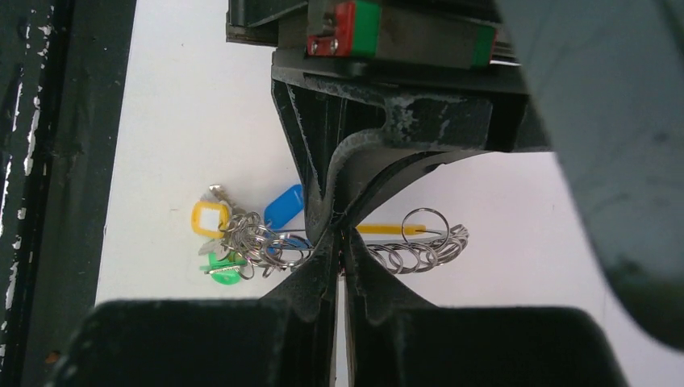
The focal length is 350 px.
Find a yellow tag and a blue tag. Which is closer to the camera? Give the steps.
Yellow tag: at (210, 213), depth ≈ 25.3 cm
Blue tag: at (285, 205), depth ≈ 28.4 cm
Depths: 25.3 < 28.4
Closer to the camera: yellow tag
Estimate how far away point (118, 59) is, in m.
0.233
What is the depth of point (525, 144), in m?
0.076
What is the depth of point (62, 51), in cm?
21.8
